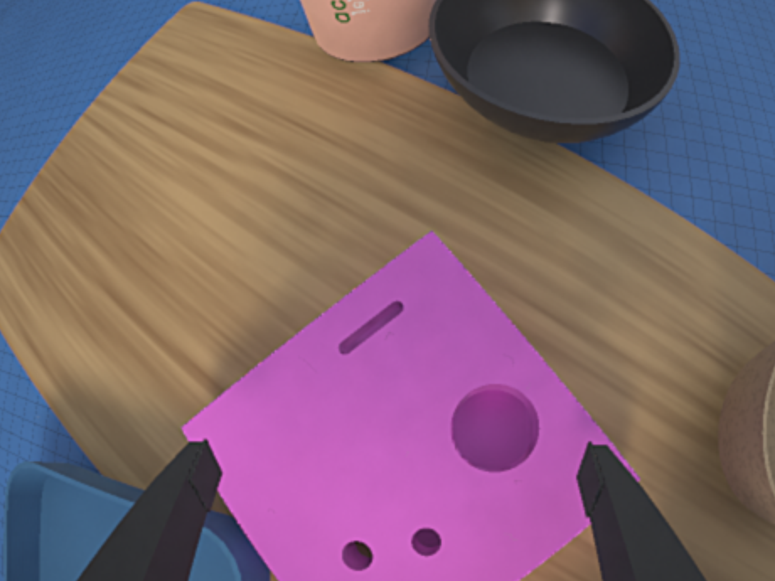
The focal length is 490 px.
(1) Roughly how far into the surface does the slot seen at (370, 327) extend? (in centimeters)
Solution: 0.8
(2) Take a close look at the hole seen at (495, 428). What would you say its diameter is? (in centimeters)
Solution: 2.8
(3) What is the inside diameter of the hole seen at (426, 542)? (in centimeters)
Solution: 0.9
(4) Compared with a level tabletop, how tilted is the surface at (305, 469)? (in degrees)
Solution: 0
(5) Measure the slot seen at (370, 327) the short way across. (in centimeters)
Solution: 0.5
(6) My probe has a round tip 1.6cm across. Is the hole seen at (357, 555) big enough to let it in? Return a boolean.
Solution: False
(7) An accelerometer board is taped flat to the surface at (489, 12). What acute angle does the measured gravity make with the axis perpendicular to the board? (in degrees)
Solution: 60
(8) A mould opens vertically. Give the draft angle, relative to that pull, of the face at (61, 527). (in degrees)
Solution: 90
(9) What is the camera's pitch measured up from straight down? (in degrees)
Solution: 20
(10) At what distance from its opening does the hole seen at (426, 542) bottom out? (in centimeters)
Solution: 1.3
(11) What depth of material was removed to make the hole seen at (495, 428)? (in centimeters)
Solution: 1.8
